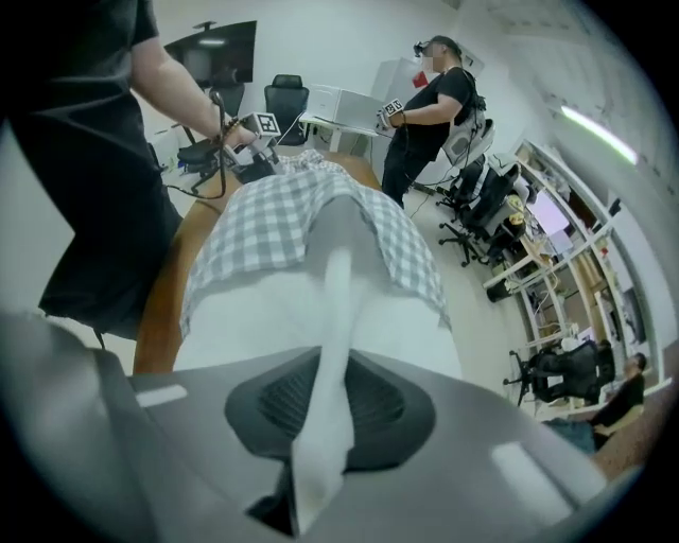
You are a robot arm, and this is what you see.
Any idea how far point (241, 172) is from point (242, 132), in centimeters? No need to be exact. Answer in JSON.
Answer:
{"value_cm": 12}
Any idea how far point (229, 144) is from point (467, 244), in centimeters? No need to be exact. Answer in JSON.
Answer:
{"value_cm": 255}
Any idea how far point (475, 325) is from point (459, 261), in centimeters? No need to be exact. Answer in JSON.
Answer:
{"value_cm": 85}
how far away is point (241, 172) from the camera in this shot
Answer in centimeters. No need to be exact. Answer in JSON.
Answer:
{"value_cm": 39}
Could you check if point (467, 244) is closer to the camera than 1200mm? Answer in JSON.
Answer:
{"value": false}
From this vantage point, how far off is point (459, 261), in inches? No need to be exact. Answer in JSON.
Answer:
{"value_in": 71}
